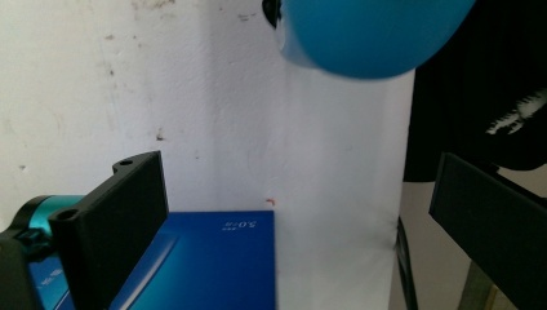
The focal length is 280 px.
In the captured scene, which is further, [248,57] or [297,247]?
[297,247]

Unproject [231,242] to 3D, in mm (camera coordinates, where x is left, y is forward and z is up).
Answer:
(39, 259, -80)

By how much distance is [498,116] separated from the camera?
1.139 feet

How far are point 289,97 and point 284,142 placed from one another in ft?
0.15

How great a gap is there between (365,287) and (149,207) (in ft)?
1.11

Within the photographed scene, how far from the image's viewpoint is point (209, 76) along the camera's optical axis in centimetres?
27.0

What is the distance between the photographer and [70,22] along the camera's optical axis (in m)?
0.25

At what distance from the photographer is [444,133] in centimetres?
36.7

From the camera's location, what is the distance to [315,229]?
322 millimetres

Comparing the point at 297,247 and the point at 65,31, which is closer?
the point at 65,31

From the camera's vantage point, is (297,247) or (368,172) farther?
(297,247)

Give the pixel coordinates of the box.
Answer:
(213,258)

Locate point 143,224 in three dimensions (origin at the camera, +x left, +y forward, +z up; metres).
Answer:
(0.039, 0.085, -0.021)

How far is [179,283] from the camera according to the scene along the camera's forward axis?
0.688 ft

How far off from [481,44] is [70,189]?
48.7cm

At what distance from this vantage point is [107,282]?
0.222 feet

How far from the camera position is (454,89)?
0.34 meters

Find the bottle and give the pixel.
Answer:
[367, 31]

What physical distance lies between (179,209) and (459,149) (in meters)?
0.37
